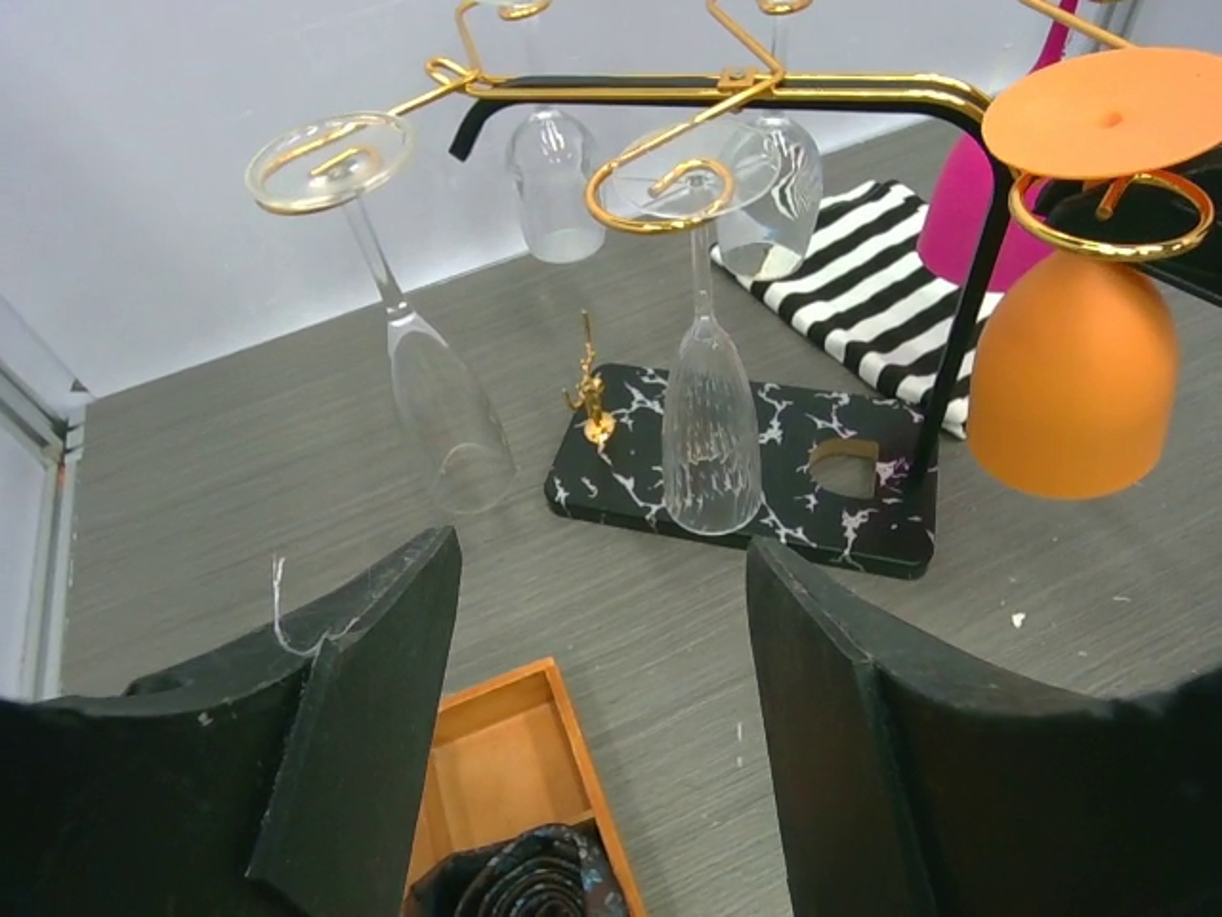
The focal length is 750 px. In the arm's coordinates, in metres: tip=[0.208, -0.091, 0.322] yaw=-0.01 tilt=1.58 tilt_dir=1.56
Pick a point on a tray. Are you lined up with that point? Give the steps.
Tray: at (510, 765)
Going straight down, the gripper lands at: (680, 875)
Offset right in the picture ~ -0.094 m
Offset up in the picture ~ 0.058 m
Picture right, in the arm's axes = (cos(yaw), sin(yaw)) = (cos(-0.01), sin(-0.01)) = (1.000, -0.010)
Picture up, in the arm's axes = (-sin(yaw), cos(yaw)) = (0.010, 1.000)
Move = offset right * picture right + offset up * picture up = -0.094 * (1.000, -0.010) + 0.058 * (0.010, 1.000) = (-0.093, 0.059) m
Goal = tip + move = (0.208, -0.091) + (-0.093, 0.059) = (0.115, -0.032) m
Length of the move = sqrt((-0.093)**2 + 0.059**2) = 0.110 m
Lined up (within 0.02 m)? 0.110 >= 0.02, so no
